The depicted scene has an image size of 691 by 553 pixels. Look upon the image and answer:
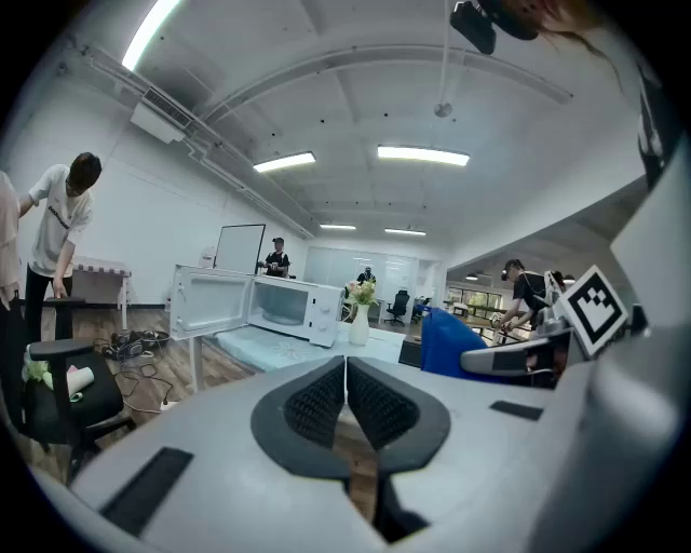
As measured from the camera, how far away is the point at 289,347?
0.60 m

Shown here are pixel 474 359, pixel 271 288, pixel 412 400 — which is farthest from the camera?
pixel 271 288

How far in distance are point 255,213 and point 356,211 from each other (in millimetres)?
3351

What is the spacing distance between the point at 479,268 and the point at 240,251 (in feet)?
22.42

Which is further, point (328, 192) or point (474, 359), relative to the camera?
point (328, 192)

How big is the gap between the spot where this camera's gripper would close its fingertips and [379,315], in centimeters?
563.5

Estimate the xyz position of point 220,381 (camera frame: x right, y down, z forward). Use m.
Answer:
(-1.110, 0.935, 1.089)

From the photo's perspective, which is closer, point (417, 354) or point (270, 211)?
point (417, 354)

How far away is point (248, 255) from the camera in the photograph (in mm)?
2323

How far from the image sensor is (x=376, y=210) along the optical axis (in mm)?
5399

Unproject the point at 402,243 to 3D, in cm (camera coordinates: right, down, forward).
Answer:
(214.8, -126.9, 592.8)

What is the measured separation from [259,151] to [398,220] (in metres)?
4.92

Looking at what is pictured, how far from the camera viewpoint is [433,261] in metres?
5.68

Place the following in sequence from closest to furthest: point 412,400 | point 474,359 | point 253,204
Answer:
point 412,400, point 474,359, point 253,204

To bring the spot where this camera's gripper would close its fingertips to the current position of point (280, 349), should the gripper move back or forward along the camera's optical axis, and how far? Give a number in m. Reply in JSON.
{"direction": "forward", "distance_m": 0.457}

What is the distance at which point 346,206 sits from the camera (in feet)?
18.20

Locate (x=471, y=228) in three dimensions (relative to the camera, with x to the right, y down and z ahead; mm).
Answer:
(3700, -1431, 4001)

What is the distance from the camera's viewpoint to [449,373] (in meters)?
0.15

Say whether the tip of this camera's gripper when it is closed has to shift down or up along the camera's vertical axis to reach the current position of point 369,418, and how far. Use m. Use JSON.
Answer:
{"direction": "down", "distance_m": 0.029}

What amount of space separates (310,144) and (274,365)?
390.5 centimetres

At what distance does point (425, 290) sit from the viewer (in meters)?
5.65

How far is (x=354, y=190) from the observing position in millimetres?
4443

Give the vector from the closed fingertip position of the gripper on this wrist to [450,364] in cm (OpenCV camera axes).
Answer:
(11.6, 5.0, 4.9)

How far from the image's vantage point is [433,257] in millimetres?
5596

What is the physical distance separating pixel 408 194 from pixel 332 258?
3.65m

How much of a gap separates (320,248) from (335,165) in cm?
361.9
